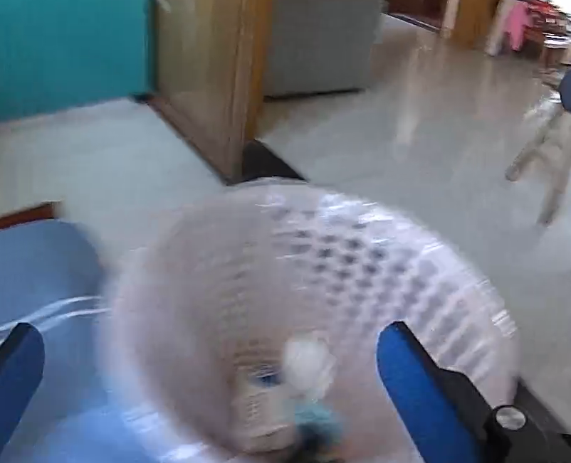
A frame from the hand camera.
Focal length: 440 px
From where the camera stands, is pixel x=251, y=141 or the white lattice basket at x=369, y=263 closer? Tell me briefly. The white lattice basket at x=369, y=263, it seems.
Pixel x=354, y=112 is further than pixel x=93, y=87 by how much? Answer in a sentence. It's 41.0 cm farther away.
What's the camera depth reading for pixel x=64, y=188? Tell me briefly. Estimated at 109.6 cm.
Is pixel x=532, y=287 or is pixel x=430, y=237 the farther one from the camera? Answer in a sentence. Pixel x=532, y=287 is further away.
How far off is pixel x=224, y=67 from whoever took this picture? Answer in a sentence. It's roughly 108.3 cm from the lens.
